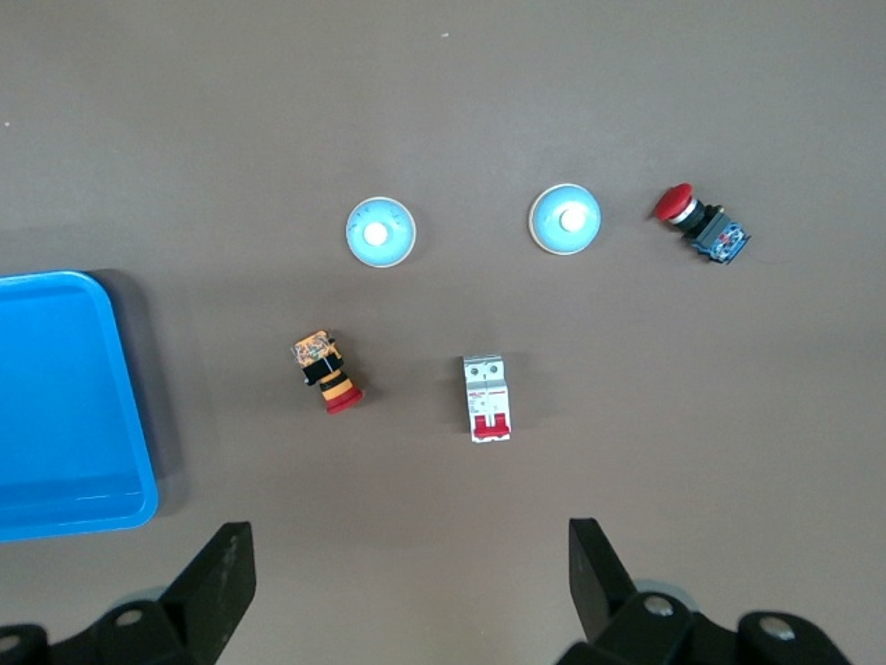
To grasp the white circuit breaker at pixel (x=485, y=370), the gripper must open about 34 mm.
The overall length of the white circuit breaker at pixel (x=485, y=370) works out to 76 mm.
The white circuit breaker at pixel (x=485, y=370) is at a depth of 488 mm.
